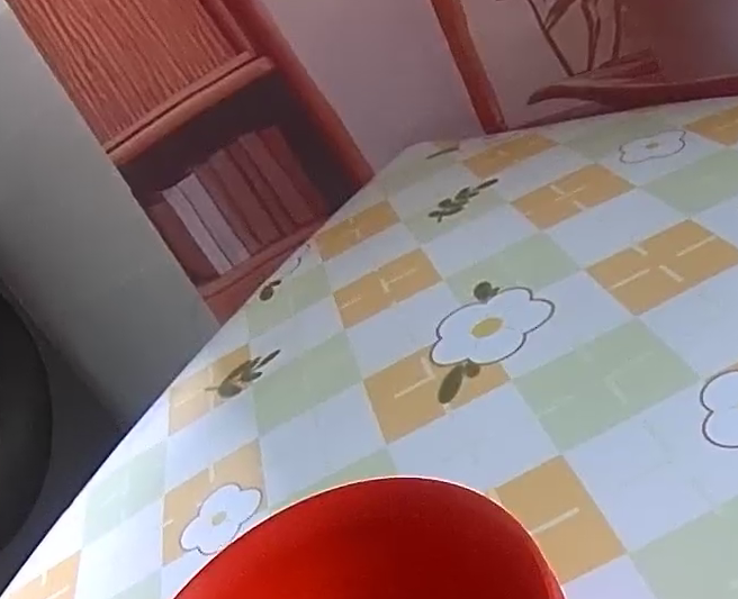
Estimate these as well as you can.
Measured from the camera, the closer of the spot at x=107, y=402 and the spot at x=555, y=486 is the spot at x=555, y=486.
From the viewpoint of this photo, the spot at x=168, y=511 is 0.381 meters away.
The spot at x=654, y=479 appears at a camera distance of 0.251 meters.
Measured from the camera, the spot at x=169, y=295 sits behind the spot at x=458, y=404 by 0.992 meters.
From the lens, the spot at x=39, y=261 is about 1.384 meters away.
